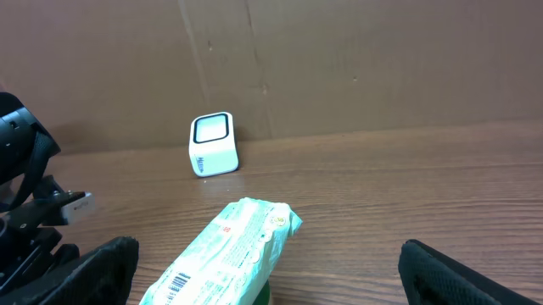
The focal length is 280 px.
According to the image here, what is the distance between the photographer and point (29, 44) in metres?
0.69

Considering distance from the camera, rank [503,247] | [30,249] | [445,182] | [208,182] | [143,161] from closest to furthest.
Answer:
[30,249]
[503,247]
[445,182]
[208,182]
[143,161]

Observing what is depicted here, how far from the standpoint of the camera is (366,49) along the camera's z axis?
0.53m

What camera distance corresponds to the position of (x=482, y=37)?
1.590 ft

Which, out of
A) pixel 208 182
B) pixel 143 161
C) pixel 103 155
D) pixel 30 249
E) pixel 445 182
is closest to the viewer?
pixel 30 249

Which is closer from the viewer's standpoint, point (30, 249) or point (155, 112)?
point (30, 249)

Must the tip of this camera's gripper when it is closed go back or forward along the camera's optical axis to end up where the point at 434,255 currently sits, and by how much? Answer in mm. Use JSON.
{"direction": "back", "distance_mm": 17}

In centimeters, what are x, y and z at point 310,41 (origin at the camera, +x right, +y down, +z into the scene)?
(8.4, -21.9, 54.8)

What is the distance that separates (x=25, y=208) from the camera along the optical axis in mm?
277

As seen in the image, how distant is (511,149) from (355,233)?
1.057 ft

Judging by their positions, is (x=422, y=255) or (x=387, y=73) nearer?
(x=422, y=255)

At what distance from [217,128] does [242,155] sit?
0.279 ft

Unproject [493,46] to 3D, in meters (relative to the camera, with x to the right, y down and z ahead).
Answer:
(0.400, -0.188, 0.486)

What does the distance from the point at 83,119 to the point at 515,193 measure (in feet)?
3.11

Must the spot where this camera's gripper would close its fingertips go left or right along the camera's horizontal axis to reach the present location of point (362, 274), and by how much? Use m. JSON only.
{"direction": "right", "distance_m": 0.099}

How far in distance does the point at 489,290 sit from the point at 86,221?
559 mm

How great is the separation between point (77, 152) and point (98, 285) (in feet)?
3.04

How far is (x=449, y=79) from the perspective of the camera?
1.723 feet

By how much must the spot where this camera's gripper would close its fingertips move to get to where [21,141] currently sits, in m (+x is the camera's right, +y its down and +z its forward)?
(-0.210, -0.043, 0.137)

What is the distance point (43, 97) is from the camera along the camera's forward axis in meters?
0.76

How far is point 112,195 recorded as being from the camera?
1.796ft

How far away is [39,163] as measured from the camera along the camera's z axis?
0.24 metres

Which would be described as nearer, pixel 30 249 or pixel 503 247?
pixel 30 249

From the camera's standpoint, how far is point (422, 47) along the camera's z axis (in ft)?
1.67

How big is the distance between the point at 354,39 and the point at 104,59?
1.908 ft

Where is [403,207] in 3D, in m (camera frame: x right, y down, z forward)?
(0.180, 0.076, 0.368)

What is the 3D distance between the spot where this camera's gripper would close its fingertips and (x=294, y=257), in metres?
0.25
